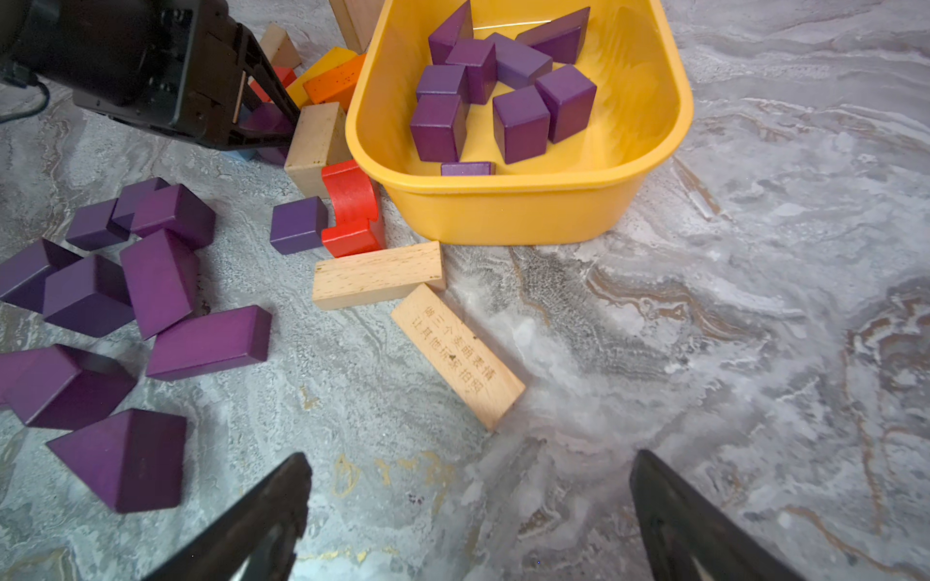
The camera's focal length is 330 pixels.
(1) Pulling a string tight with the purple cube located at (521,114) as the anchor and the purple brick located at (124,454) as the far end, which way does it stretch in the image, left or right? Return JSON.
Solution: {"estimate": "left"}
(2) A gripper sweeps horizontally across the image from the right edge to the left edge. Which does it pass first, the purple cube located at (521,114) or the purple brick located at (124,454)? Return JSON.
Solution: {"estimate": "the purple cube"}
